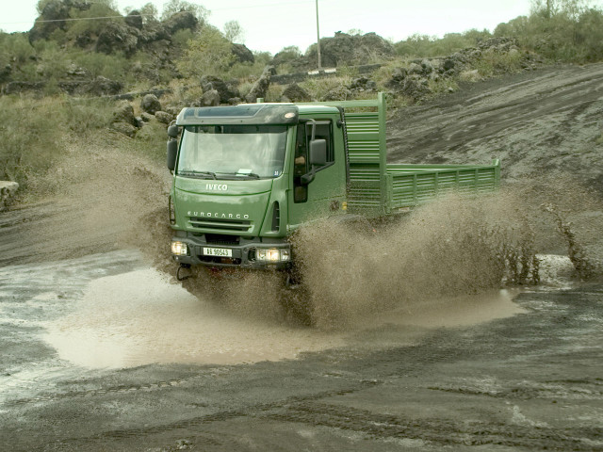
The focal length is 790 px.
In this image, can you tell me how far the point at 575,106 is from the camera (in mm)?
28484

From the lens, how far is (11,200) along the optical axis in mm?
22609

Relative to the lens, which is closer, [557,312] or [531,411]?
[531,411]

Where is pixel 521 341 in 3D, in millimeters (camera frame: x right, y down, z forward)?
(2466, 1294, 8891)

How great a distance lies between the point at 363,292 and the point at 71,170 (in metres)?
10.9

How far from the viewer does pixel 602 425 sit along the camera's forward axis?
6.10 m

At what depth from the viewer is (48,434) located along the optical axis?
20.7ft

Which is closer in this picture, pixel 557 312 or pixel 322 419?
pixel 322 419

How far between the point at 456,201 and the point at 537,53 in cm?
3202

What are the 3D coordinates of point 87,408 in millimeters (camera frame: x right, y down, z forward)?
(-1868, 1589, 6914)

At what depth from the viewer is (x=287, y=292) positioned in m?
9.70

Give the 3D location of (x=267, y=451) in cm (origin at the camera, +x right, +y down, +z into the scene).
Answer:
(-25, 167, 588)

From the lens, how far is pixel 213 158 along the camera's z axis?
991 cm

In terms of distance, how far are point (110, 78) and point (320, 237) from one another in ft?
146

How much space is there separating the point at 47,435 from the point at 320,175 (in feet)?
16.1

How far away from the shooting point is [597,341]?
8.75 meters

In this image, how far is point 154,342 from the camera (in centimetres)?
930

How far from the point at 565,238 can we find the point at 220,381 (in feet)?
30.3

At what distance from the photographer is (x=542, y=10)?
1811 inches

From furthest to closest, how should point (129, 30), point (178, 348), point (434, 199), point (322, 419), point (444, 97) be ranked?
1. point (129, 30)
2. point (444, 97)
3. point (434, 199)
4. point (178, 348)
5. point (322, 419)

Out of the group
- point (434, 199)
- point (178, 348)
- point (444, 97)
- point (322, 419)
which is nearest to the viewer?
point (322, 419)

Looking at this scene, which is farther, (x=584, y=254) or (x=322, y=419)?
(x=584, y=254)

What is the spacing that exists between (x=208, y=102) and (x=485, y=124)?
38.3ft
